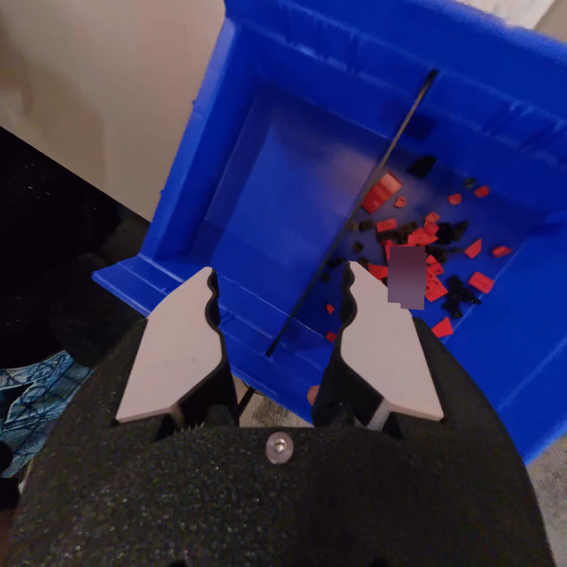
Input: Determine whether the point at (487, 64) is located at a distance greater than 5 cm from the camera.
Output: yep
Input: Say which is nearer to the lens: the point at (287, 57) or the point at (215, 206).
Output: the point at (287, 57)
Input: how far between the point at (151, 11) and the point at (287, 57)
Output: approx. 16.9 cm
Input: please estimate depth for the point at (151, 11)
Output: approx. 22.8 cm
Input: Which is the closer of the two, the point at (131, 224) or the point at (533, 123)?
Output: the point at (533, 123)
